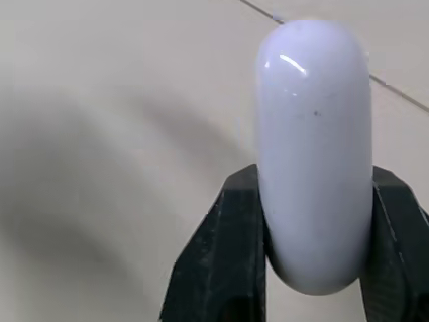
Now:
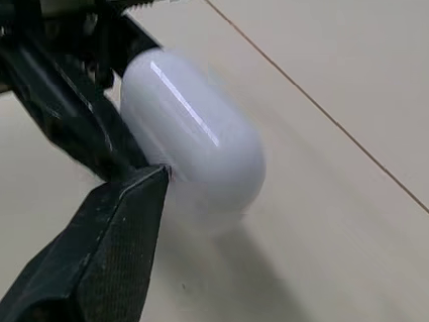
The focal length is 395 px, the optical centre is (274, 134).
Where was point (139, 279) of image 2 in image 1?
on the gripper
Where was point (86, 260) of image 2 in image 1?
on the gripper
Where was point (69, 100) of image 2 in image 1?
moved
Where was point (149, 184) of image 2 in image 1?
on the gripper
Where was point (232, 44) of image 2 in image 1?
out of view
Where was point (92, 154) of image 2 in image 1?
on the gripper
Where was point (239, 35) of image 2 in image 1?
out of view
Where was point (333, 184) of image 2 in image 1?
hidden
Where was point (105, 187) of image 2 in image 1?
on the gripper
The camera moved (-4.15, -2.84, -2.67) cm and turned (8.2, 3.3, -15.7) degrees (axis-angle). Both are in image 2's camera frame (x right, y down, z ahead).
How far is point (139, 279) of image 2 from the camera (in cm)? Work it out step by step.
Same point in image 1: it moves with the camera, so can't triangulate
Depth by eye ~ 7.9 cm
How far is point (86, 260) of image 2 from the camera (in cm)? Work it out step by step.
Same point in image 1: it moves with the camera, so can't triangulate
Depth by eye ~ 6.0 cm
